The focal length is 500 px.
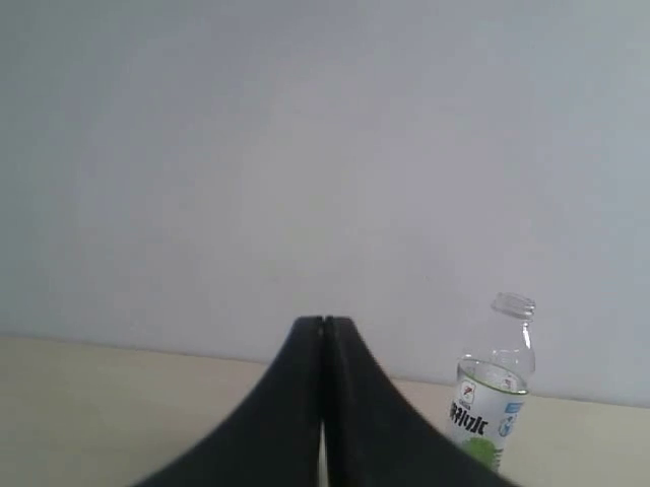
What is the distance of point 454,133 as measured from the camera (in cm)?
69.5

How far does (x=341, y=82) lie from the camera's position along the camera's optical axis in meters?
0.646

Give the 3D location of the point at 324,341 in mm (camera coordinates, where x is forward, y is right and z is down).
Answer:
(102, 0, 24)

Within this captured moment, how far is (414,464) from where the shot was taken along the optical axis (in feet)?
0.206

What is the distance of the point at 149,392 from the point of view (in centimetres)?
58.3

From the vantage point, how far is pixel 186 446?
0.503 m

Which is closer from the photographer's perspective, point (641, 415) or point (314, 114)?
point (314, 114)

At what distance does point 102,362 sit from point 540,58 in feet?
2.292

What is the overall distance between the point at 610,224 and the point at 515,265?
164 millimetres

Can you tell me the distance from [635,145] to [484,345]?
460 mm

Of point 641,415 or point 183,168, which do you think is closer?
point 183,168

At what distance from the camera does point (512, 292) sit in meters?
0.781

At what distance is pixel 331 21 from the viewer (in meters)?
0.622

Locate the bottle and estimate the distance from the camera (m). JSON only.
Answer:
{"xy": [490, 402], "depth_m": 0.475}

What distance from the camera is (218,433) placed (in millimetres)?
70

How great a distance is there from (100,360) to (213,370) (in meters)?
0.140

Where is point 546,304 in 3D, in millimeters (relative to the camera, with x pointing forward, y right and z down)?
(798, 354, 133)

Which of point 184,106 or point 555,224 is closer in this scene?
point 184,106
